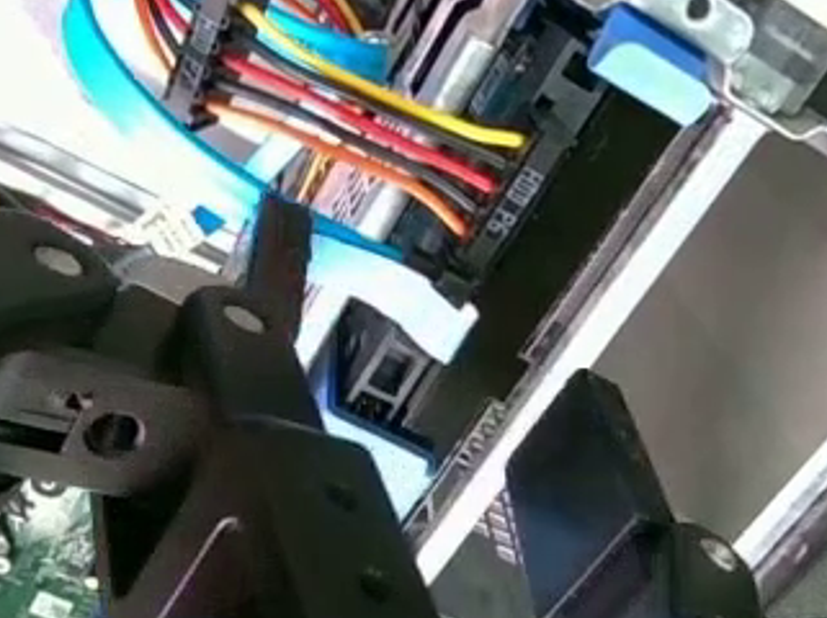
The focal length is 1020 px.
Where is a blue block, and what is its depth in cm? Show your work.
Location: (650, 63)
Edge pixels: (600, 34), (713, 101)
Apparent span = √((713 − 600)² + (101 − 34)²) = 131 px
Real span ≈ 1.8 cm
Depth = focal length × real span / apparent span = 1020 × 1.8 / 131 = 14.0 cm
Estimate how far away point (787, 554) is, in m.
0.17
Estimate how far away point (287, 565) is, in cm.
7.8
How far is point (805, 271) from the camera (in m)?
0.22
